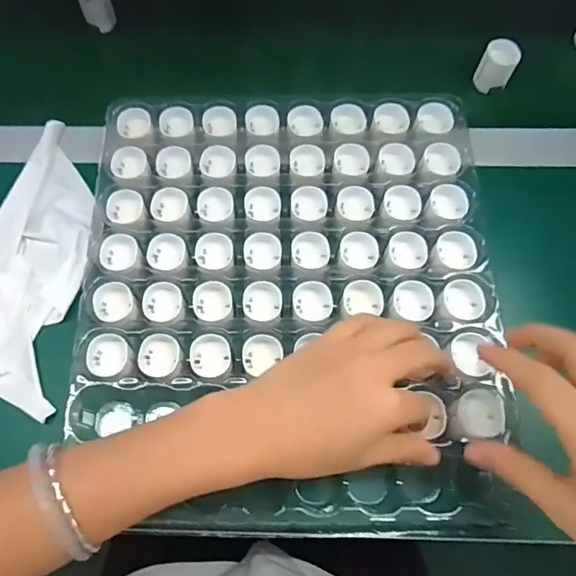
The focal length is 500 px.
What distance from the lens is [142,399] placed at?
1.143 ft

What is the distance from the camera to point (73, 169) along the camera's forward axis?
432 mm

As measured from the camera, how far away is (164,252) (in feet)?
1.26

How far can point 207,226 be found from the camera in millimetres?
388

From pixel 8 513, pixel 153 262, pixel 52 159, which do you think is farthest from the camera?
pixel 52 159

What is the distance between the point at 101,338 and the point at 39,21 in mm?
1029

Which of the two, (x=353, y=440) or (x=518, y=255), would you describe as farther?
(x=518, y=255)

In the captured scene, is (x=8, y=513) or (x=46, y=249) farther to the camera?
(x=46, y=249)

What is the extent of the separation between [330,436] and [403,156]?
0.24 metres

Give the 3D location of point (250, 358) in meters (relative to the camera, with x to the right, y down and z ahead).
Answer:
(-0.027, 0.050, 0.353)

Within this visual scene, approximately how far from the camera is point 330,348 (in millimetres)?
293

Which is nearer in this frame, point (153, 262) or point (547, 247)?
point (153, 262)

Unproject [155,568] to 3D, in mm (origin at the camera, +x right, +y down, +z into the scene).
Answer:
(-120, 254, 441)

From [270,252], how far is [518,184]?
26.5cm

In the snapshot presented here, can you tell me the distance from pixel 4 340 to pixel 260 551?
0.30 metres

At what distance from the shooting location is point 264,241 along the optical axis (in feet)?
1.24

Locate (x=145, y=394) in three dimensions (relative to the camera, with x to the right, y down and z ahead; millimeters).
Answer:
(-101, 76, 348)

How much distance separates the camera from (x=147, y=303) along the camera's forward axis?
363 millimetres

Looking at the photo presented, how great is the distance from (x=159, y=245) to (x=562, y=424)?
284 mm

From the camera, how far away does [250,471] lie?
265mm

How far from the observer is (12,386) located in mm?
359

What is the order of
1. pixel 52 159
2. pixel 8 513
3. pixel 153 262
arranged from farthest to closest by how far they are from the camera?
pixel 52 159
pixel 153 262
pixel 8 513

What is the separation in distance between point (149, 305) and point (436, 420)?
21.6 centimetres
